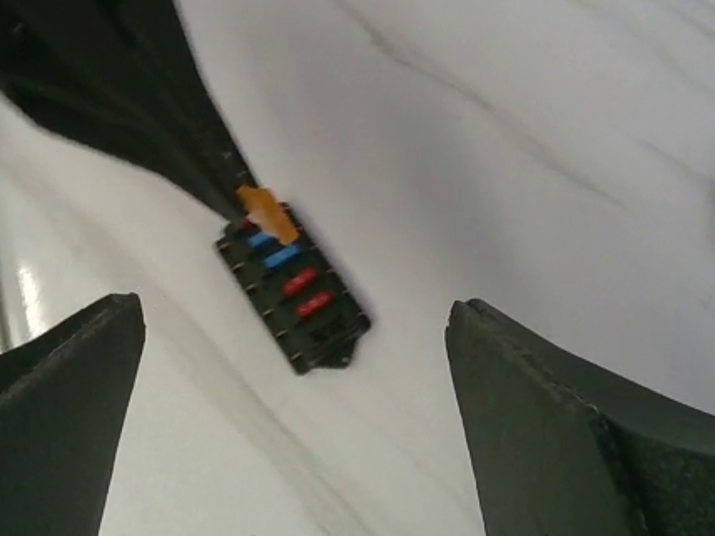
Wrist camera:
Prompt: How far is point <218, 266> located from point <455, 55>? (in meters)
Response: 0.217 m.

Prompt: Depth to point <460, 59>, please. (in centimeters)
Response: 45.0 cm.

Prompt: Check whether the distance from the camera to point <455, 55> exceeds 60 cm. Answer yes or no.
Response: No.

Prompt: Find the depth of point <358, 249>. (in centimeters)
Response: 40.3 cm.

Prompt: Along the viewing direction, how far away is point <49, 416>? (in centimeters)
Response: 9.4 cm.

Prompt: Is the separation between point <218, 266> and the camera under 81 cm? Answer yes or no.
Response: Yes.

